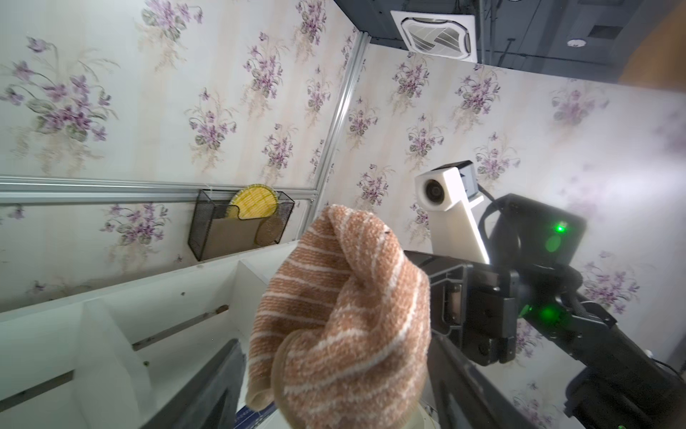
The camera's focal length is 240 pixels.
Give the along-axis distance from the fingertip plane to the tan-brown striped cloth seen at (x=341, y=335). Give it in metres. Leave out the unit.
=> 0.009
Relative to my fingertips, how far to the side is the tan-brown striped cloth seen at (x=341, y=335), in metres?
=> 0.001 to the right
